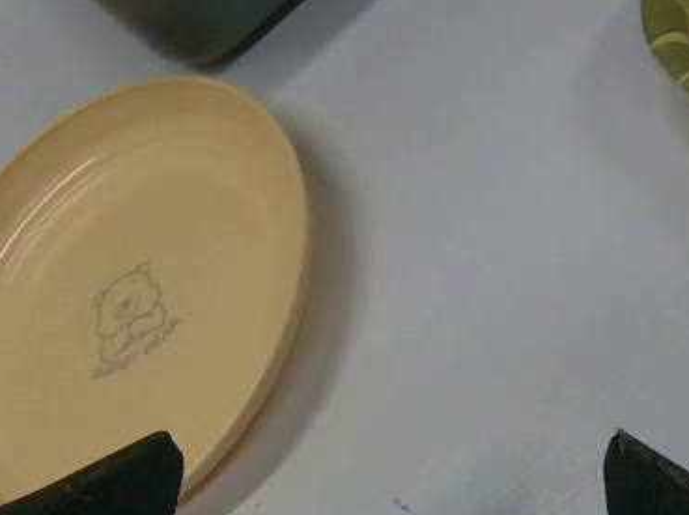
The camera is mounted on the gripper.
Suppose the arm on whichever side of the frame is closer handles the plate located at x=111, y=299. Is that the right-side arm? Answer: no
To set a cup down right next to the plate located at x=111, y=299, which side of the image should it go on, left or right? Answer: left
